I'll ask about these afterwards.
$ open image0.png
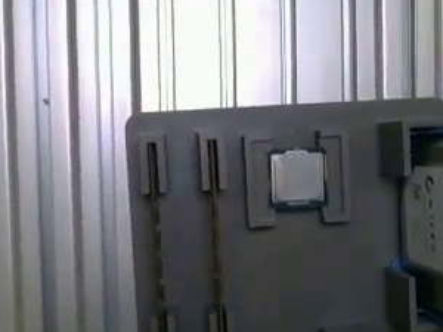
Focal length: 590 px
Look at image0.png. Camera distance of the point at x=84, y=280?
0.367 m
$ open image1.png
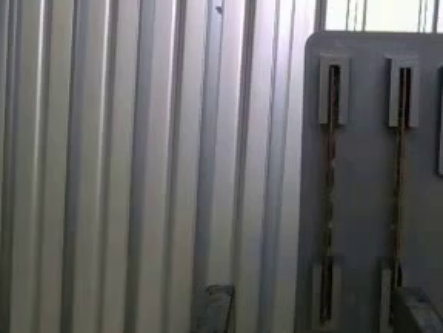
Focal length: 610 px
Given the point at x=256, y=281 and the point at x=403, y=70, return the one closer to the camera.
the point at x=403, y=70
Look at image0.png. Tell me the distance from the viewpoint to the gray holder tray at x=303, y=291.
0.375 m
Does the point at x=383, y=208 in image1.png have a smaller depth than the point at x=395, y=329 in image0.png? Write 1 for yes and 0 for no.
1
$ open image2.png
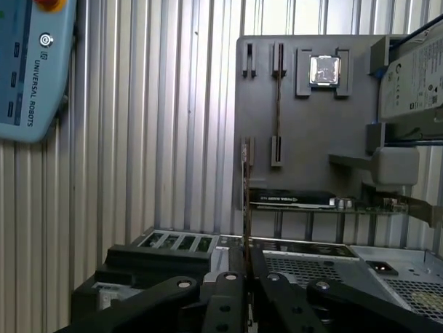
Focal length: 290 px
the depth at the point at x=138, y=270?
0.233 m
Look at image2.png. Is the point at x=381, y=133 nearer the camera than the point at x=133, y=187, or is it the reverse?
the point at x=381, y=133
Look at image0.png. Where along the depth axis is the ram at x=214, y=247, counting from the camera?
0.366 m
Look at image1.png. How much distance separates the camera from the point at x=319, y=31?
0.325 m
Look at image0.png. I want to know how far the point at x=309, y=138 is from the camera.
0.372 m
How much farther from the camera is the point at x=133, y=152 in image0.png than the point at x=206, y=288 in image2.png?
0.249 m
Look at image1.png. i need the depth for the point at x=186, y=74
0.346 m
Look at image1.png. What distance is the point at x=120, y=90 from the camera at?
0.354 m
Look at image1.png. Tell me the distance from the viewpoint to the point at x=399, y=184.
0.321 m
